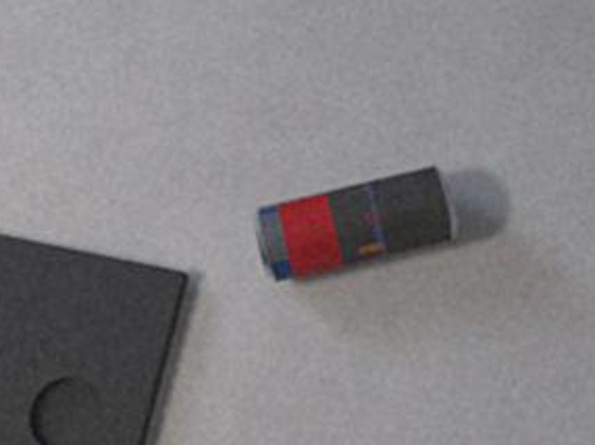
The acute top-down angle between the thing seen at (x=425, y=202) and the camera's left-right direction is 12 deg.
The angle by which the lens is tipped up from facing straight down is 17 deg.
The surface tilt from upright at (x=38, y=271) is 90 deg.
